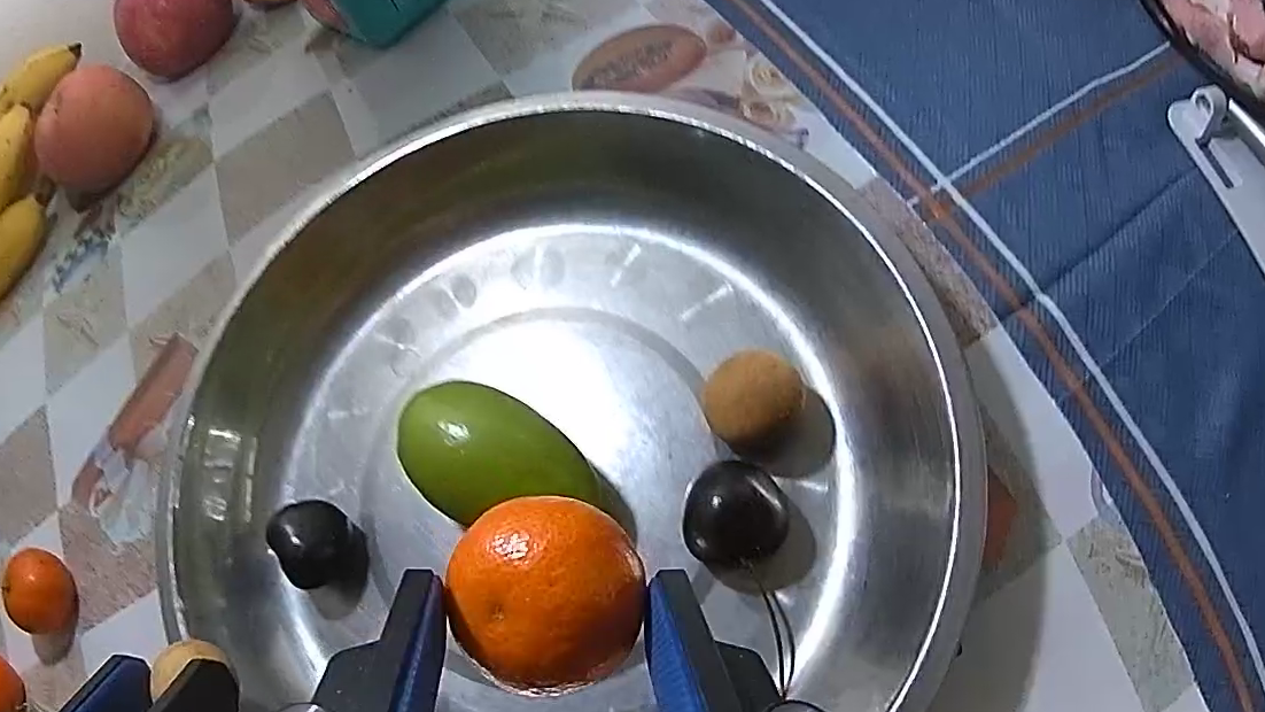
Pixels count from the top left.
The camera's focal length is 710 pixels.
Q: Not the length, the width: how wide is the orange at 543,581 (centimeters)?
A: 3.3cm
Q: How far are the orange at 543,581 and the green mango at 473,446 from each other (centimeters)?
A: 6.9cm
